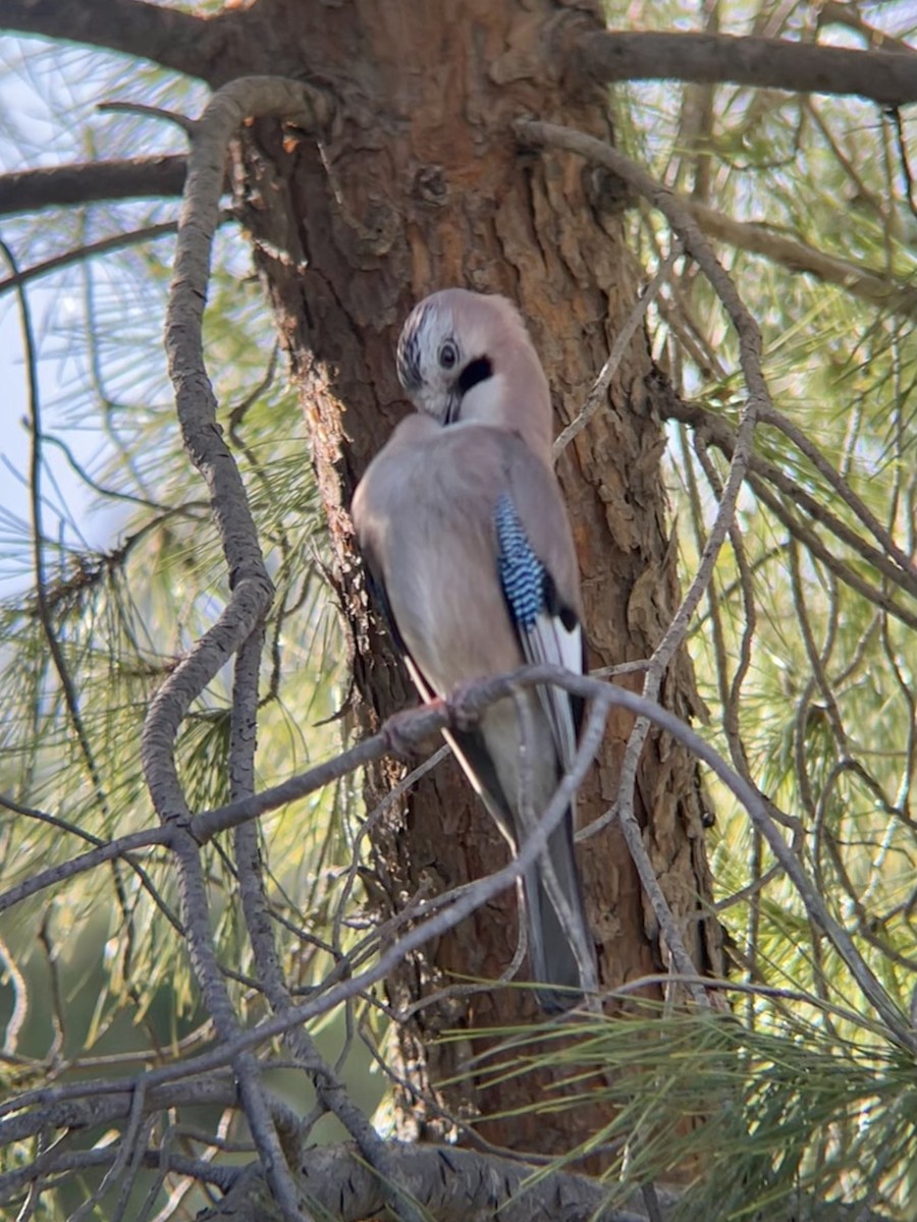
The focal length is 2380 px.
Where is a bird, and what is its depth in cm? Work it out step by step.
Pixel: (488, 587)
Edge pixels: (439, 293), (556, 1012)
Size in pixels = √((556 - 439)² + (1012 - 293)²) = 728 px
Real size ≈ 30.0 cm
Distance = focal length × real size / size in pixels = 2380 × 30.0 / 728 = 98.1 cm
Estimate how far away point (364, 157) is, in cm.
104.6
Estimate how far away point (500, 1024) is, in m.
1.022
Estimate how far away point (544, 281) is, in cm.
105.5
